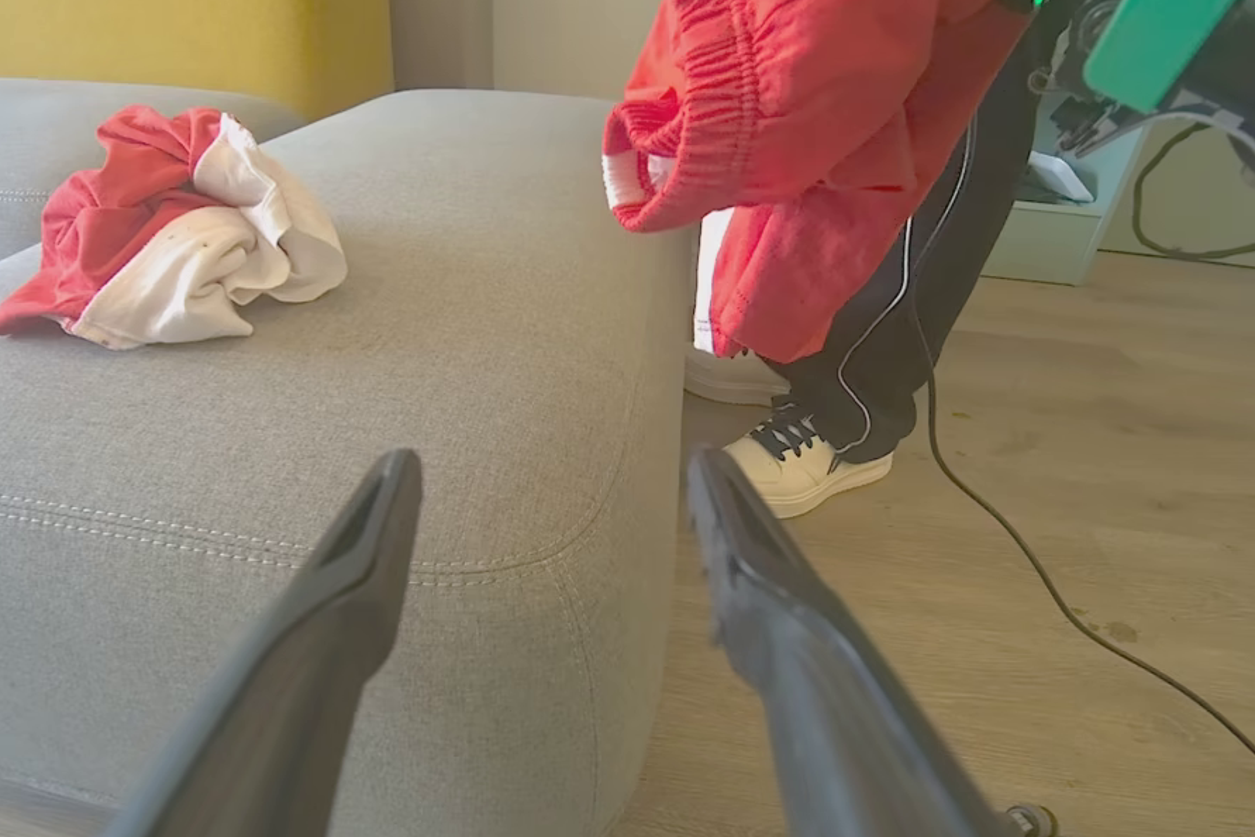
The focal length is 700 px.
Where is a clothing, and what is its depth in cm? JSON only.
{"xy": [188, 228], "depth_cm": 39.0}
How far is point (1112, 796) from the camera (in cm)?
57.2
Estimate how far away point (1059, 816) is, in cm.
55.1
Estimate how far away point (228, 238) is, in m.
0.40
